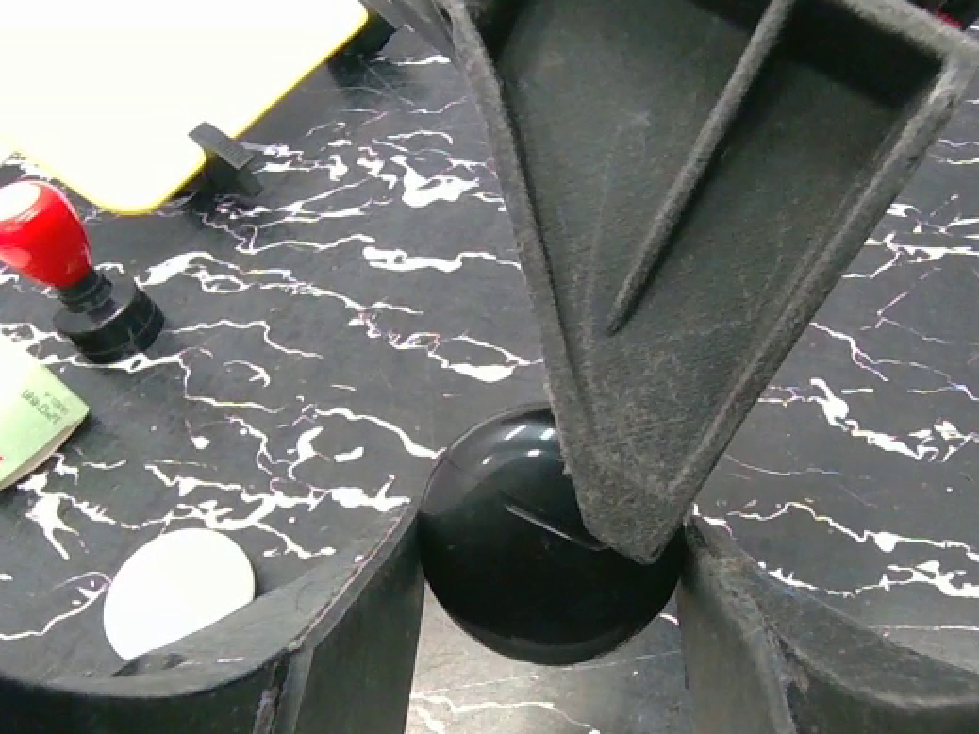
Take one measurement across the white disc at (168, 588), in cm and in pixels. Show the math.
Actual size ≈ 5.0 cm
Endpoints: (103, 621), (242, 551)
Size in pixels = √((242 − 103)² + (621 − 551)²) = 156 px
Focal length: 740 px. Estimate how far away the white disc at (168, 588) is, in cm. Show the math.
Distance from the camera = focal length × actual size / size in pixels = 740 × 5.0 / 156 = 23.7 cm
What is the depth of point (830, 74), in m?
0.097
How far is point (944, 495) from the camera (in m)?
0.254
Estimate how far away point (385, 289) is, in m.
0.346
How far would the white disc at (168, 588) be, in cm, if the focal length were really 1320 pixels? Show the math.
Distance from the camera = focal length × actual size / size in pixels = 1320 × 5.0 / 156 = 42.3 cm
